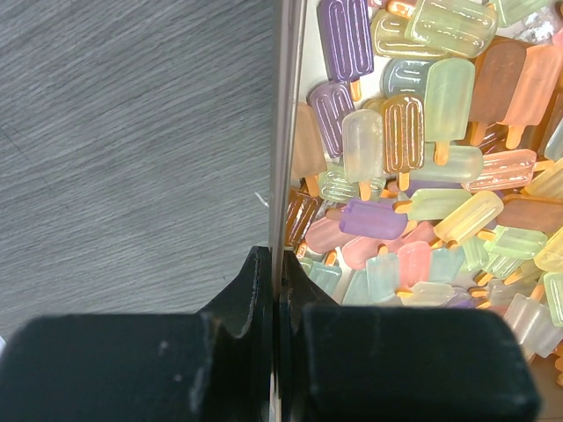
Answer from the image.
Depth to the surface at (x=5, y=112), please. (in m) A rough figure will do.
Answer: 0.20 meters
Compared to the surface at (x=530, y=152), how much farther from the lens is the surface at (x=171, y=141)? (in m) A rough figure will do.
Answer: 0.05 meters
How much is the distance from the surface at (x=546, y=246) to the surface at (x=10, y=94)? (in m) A rough figure will do.
Answer: 0.29 meters
Range to the surface at (x=138, y=175)? (in m) A rough figure will do.
Answer: 0.20 meters
Is the surface at (x=546, y=246) located more distant from the camera compared to the surface at (x=40, y=157)? Reply YES or NO.
Answer: NO
Checking: how far is the surface at (x=10, y=94) from my camera right now? (in m) A rough figure will do.
Answer: 0.19 meters
